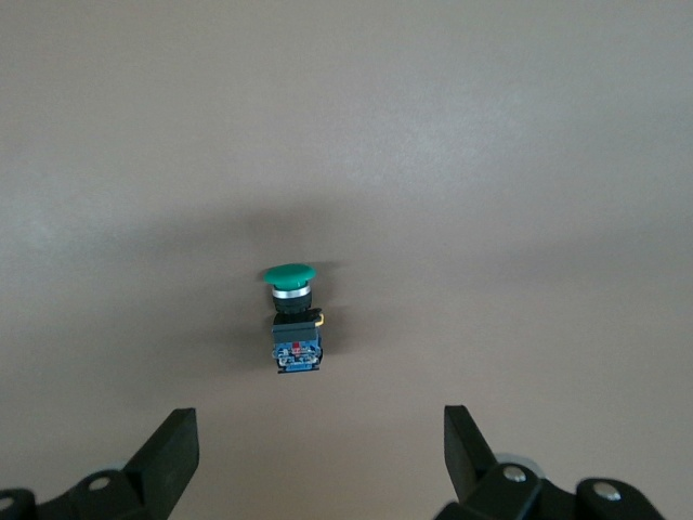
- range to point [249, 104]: 30.8 centimeters
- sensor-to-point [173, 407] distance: 35.2 centimeters
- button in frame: 1
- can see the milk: 0
